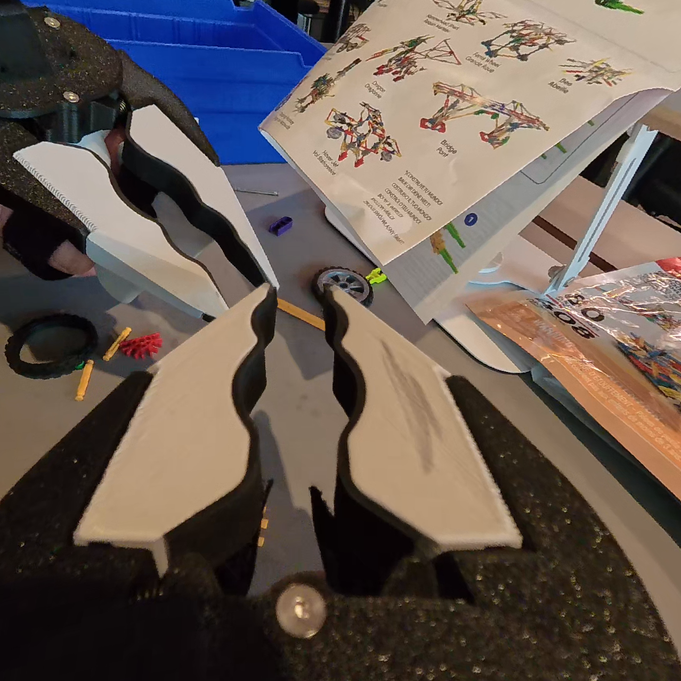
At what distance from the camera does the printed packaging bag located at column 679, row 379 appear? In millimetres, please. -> About 321 millimetres.
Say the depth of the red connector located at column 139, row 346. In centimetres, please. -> About 24 centimetres.
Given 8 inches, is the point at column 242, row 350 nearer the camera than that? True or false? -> True.
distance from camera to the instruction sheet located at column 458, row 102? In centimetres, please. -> About 20 centimetres.
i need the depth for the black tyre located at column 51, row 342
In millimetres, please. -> About 230 millimetres.
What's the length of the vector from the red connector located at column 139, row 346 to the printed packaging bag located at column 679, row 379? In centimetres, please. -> About 36 centimetres.
